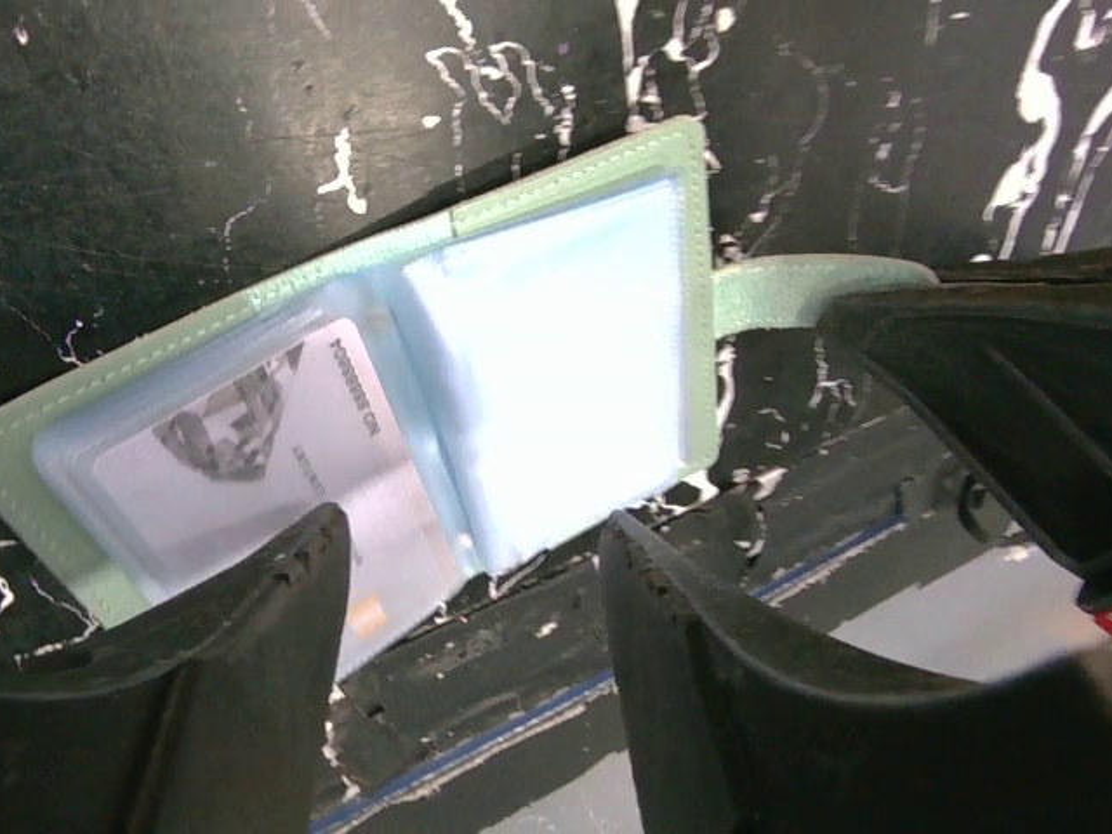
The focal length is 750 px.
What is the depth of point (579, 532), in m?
0.21
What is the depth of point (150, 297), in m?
0.14
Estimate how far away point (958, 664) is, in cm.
46.0
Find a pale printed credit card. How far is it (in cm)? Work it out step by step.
Position in the image: (284, 443)
Edge pixels: (167, 591), (410, 452)
Span in the image = √((410 - 167)² + (591 - 452)²) = 280 px
Actual span ≈ 5.7 cm
Depth = focal length × actual span / span in the image = 750 × 5.7 / 280 = 15.3 cm
